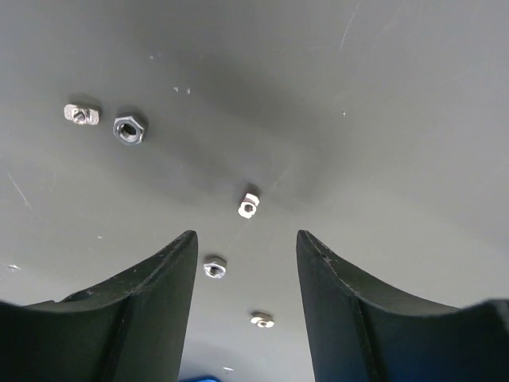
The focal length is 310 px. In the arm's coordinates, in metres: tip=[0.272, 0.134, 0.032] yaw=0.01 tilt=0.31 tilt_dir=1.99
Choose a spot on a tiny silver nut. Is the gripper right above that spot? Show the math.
Tiny silver nut: at (215, 264)
Going straight down, the gripper lands at: (251, 214)
Gap right in the image ≈ -0.021 m
Gap up in the image ≈ -0.040 m
Image right, in the arm's axes = (cos(yaw), sin(yaw)) = (cos(0.01), sin(0.01)) = (1.000, 0.010)
Image up, in the arm's axes = (-sin(yaw), cos(yaw)) = (-0.010, 1.000)
Move = gap right × image right + gap up × image up = -0.021 × (1.000, 0.010) + (-0.040) × (-0.010, 1.000) = (-0.021, -0.040) m
Goal = tip + move = (0.272, 0.134) + (-0.021, -0.040) = (0.251, 0.094) m
Distance to move = √((-0.021)² + (-0.040)²) = 0.045 m
Lined up (within 0.02 m)? 0.045 ≥ 0.02, so no
